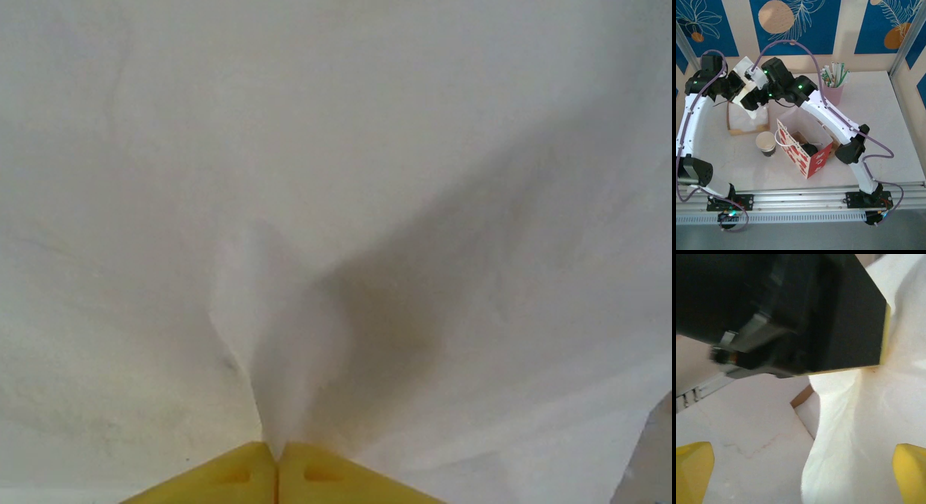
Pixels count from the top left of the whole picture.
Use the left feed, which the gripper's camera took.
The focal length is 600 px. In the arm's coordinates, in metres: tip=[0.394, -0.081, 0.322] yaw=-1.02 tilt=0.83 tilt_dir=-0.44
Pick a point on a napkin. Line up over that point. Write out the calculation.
Napkin: pixel (238, 162)
Going straight down, the gripper lands at: (78, 387)
Error right in the picture ≈ 0.044 m
Error up in the picture ≈ 0.057 m
Picture right, in the arm's axes = (cos(yaw), sin(yaw)) = (cos(-1.02), sin(-1.02)) = (0.523, -0.852)
Picture up, in the arm's axes = (-sin(yaw), cos(yaw)) = (0.852, 0.523)
Move = error right × picture right + error up × picture up = 0.044 × (0.523, -0.852) + 0.057 × (0.852, 0.523) = (0.072, -0.008) m
Goal = tip + move = (0.394, -0.081) + (0.072, -0.008) = (0.466, -0.089) m
Length of the move = √(0.072² + (-0.008)²) = 0.072 m
Lined up before the move (within 0.02 m)? 0.072 ≥ 0.02, so no
